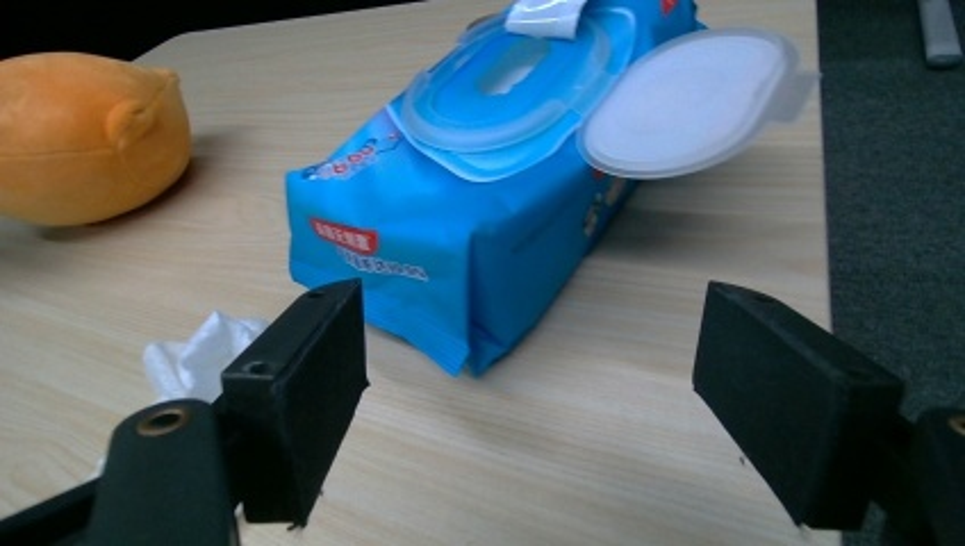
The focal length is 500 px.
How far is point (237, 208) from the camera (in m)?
0.327
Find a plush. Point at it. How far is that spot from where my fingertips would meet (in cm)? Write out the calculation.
Where the fingertips would meet: pixel (520, 311), depth ≈ 11.2 cm
Plush: pixel (94, 128), depth ≈ 29.7 cm
Ahead = object depth − fingertip depth = 29.7 − 11.2 = 18.5 cm
Right of the fingertips ≈ -24.3 cm
Down from the fingertips ≈ -9.7 cm
Distance = √(ahead² + right² + down²) = √(18.5² + (-24.3)² + (-9.7)²) = 32.0 cm
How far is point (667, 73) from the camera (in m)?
0.186
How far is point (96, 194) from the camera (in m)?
0.315
